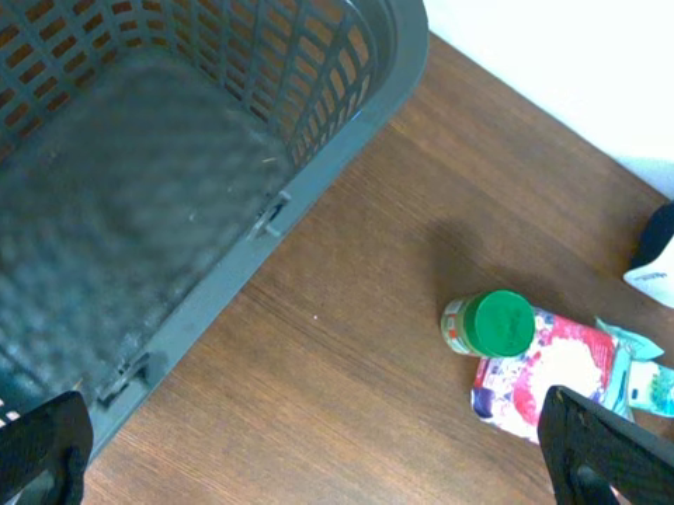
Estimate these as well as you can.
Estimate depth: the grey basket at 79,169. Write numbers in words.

forty-five centimetres

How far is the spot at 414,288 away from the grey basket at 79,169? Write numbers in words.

thirty-eight centimetres

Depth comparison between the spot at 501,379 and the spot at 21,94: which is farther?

the spot at 501,379

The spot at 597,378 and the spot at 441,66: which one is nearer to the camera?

the spot at 597,378

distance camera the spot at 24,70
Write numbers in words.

thirty-eight centimetres

